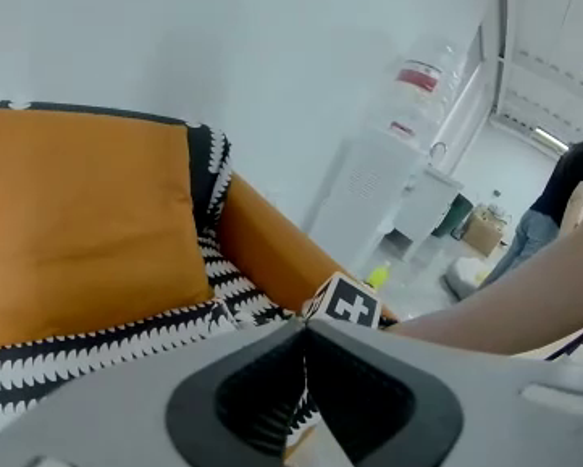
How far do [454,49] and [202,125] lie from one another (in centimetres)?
104.7

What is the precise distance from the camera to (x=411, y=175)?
3.060 feet

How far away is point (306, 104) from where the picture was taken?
817 millimetres

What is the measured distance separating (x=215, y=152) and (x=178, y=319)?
1.436 ft

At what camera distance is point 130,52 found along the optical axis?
39.2 cm

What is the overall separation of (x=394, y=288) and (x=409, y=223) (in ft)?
2.270

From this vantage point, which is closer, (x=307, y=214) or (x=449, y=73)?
(x=449, y=73)

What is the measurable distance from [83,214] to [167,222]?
148 mm

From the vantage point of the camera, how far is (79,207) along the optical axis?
1.021 ft

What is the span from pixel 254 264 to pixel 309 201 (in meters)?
0.660

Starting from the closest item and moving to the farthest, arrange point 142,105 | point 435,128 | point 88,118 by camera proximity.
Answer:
point 88,118 < point 142,105 < point 435,128

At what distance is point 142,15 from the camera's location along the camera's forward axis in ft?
1.163

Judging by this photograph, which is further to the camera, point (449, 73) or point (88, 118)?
point (449, 73)

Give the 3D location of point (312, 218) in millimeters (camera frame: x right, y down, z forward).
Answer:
(114, -78, 1313)

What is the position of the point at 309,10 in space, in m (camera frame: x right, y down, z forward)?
(0.047, -0.701, 0.580)

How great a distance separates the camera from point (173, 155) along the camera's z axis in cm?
47.3

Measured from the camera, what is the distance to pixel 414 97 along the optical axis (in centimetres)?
84.3

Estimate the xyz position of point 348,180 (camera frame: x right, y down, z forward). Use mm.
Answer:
(263, -247, 1089)

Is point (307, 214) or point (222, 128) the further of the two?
point (307, 214)

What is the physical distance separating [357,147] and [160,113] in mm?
805

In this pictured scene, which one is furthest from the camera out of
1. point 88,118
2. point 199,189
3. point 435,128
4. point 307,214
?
point 307,214

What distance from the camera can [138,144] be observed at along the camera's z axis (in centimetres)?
40.5

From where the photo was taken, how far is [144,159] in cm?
41.2
